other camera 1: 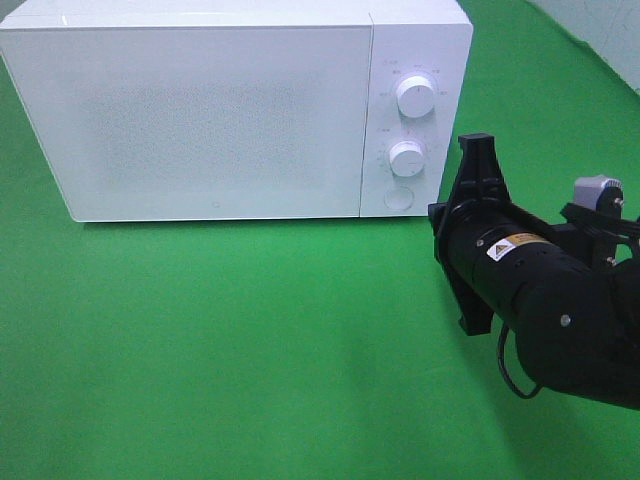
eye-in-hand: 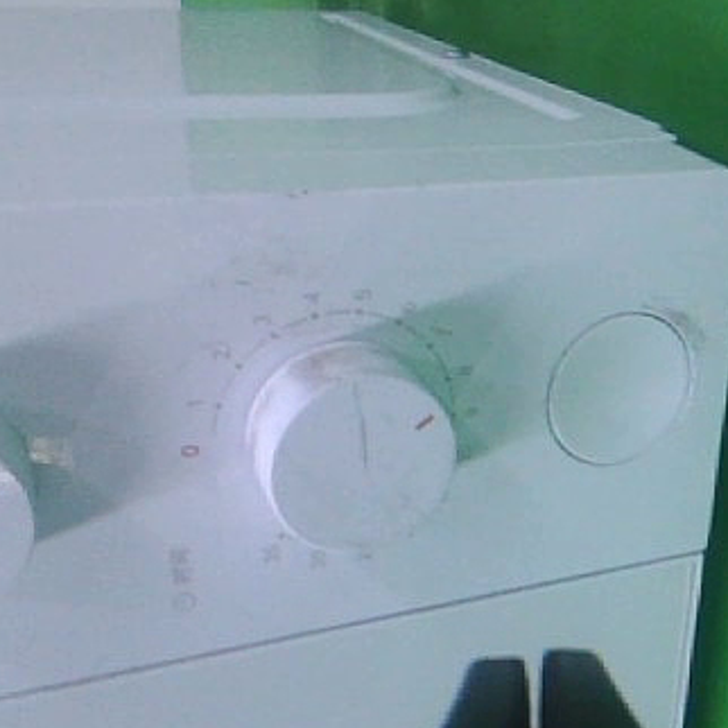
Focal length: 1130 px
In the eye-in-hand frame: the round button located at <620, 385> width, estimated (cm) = 3.6
